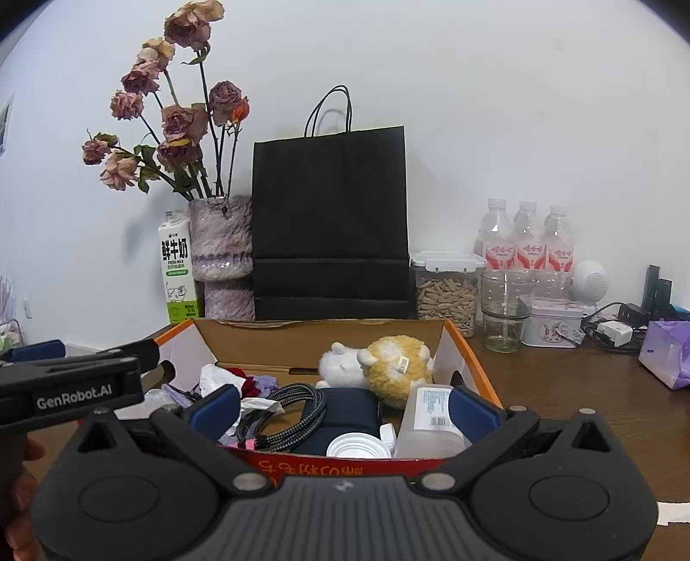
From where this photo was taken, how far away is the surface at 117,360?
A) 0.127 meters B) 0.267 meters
A) 0.127 meters
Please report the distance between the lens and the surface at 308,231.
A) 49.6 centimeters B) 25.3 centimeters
A) 49.6 centimeters
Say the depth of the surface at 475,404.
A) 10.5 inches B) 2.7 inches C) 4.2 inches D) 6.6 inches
C) 4.2 inches
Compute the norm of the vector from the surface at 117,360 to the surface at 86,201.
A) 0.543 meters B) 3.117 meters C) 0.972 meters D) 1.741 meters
C) 0.972 meters
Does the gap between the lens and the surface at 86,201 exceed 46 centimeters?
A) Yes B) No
A) Yes
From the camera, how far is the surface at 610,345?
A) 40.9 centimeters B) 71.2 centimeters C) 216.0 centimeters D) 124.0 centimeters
A) 40.9 centimeters
